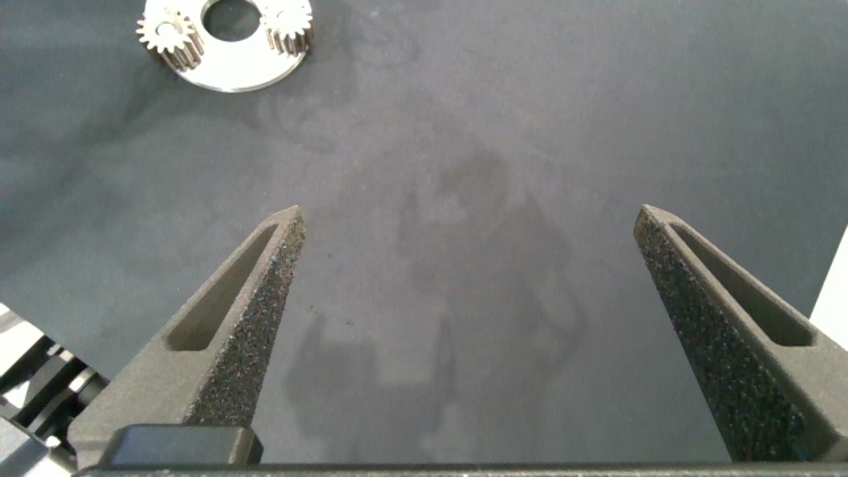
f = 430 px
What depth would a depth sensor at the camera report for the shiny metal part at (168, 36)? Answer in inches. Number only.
14.2
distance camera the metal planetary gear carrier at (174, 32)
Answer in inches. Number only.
14.4
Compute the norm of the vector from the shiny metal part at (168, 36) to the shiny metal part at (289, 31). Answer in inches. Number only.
4.0
